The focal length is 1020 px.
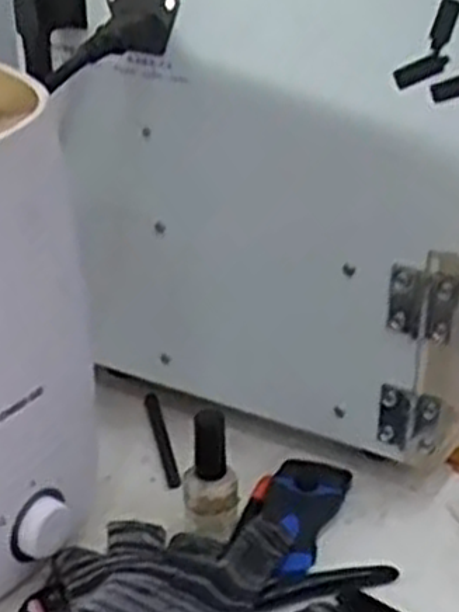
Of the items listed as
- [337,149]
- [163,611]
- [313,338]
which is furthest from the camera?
[313,338]

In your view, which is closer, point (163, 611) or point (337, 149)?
point (163, 611)

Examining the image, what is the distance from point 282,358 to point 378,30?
0.680 ft

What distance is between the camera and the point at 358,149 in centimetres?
55.9

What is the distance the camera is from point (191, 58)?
1.952 ft

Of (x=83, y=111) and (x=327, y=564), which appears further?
(x=83, y=111)

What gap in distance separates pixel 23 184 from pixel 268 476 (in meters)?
0.257

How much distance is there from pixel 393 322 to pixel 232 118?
147 millimetres

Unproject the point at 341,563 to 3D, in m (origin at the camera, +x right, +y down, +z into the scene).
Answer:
(0.064, 0.146, 0.572)

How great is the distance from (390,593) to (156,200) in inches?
10.89

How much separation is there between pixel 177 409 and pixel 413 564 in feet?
0.698

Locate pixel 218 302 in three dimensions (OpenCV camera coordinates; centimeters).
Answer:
(-0.7, -0.2, 65.6)

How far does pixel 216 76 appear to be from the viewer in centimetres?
58.9

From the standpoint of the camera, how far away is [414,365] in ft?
1.947

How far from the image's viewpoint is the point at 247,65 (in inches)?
22.68

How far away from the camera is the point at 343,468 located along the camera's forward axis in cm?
65.3

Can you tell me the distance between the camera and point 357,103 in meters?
0.548

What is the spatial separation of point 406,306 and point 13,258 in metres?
0.228

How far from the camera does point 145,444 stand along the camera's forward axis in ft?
2.244

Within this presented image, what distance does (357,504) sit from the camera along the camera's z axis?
62.0 centimetres

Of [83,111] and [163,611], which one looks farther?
[83,111]

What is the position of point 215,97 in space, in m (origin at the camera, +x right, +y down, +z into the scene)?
(-0.008, -0.117, 0.596)

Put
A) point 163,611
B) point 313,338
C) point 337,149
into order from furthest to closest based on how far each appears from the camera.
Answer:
point 313,338, point 337,149, point 163,611
